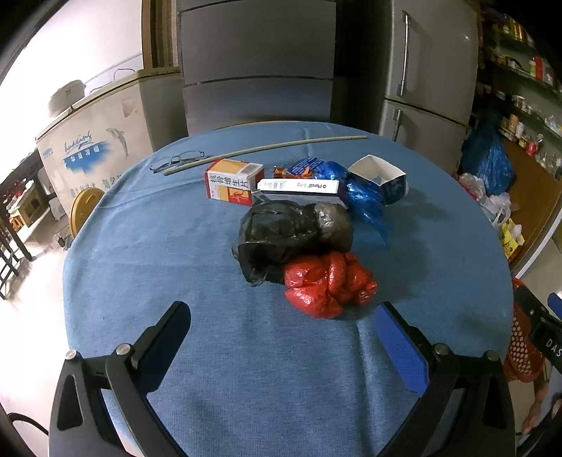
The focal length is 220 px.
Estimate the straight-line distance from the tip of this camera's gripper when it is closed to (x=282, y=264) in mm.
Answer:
51

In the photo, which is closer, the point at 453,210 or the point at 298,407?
the point at 298,407

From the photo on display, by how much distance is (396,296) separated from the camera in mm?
199

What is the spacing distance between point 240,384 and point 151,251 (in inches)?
7.79

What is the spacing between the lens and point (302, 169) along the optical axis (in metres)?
0.34

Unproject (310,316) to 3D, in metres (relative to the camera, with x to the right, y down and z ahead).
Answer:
(0.027, 0.069, 0.189)

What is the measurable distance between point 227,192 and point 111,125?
97.3cm

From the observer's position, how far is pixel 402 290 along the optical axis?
8.02 inches

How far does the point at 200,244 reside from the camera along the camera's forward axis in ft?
0.83

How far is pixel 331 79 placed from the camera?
1.970 ft

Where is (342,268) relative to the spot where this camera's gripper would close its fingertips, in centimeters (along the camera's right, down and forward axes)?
(5.1, -1.3, 4.2)

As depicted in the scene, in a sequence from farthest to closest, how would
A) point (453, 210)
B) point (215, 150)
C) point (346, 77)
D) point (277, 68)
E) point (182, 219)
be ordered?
point (346, 77) → point (277, 68) → point (215, 150) → point (453, 210) → point (182, 219)

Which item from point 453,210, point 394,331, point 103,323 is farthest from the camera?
point 453,210

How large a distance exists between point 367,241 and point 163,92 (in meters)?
1.13

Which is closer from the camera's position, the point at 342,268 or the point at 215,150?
the point at 342,268

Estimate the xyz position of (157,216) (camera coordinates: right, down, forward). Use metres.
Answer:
(-0.191, -0.039, 0.296)

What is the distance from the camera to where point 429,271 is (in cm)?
22.0

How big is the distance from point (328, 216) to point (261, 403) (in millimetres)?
162

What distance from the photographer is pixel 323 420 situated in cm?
12.1

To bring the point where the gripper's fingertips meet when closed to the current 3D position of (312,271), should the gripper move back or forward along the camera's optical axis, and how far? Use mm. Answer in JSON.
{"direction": "forward", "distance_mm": 42}

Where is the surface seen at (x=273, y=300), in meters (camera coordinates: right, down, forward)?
(-0.007, 0.056, 0.202)

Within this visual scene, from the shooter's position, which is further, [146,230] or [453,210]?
[453,210]

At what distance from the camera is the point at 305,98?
2.156ft

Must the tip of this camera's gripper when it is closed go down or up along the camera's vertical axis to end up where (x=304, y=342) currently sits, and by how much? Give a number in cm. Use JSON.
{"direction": "down", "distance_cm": 5.2}

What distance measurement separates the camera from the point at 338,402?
0.13 meters

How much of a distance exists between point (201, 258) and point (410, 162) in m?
0.53

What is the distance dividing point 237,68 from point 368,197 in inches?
27.40
